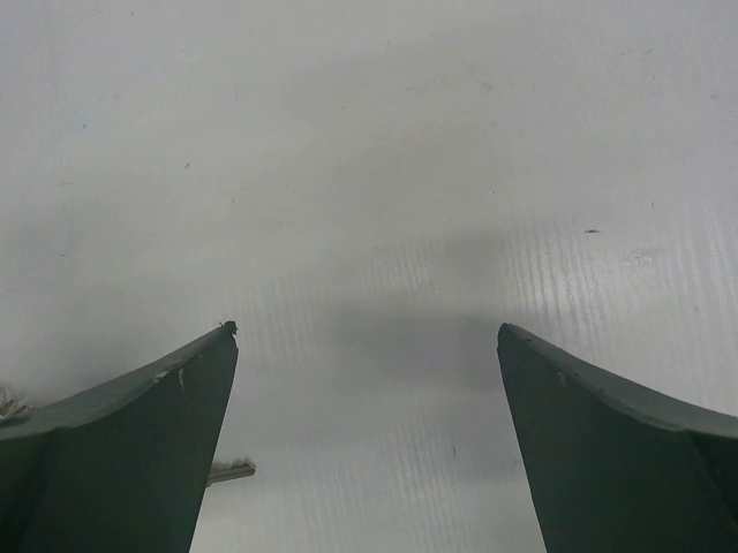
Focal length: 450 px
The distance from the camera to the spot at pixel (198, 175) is 25cm.
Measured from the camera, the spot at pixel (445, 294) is 21cm away.
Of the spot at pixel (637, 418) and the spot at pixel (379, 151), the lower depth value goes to the spot at pixel (637, 418).
